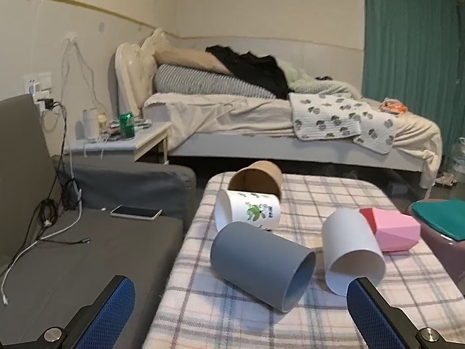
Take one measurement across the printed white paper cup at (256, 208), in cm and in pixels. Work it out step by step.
True span ≈ 10.0 cm
Edges: (214, 210), (280, 208)
Apparent span = √((280 - 214)² + (210 - 208)²) = 66 px
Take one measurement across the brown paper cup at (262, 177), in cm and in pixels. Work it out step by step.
True span ≈ 7.7 cm
Edges: (236, 173), (282, 181)
Apparent span = √((282 - 236)² + (181 - 173)²) = 47 px
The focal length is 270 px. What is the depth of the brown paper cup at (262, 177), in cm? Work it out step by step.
Distance from the camera = focal length · true span / apparent span = 270 · 7.7 / 47 = 44.2 cm
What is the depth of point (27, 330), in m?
0.379
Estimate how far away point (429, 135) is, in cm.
138.3
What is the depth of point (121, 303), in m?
0.093
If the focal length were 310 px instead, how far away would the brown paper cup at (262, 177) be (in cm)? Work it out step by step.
Distance from the camera = focal length · true span / apparent span = 310 · 7.7 / 47 = 50.8 cm
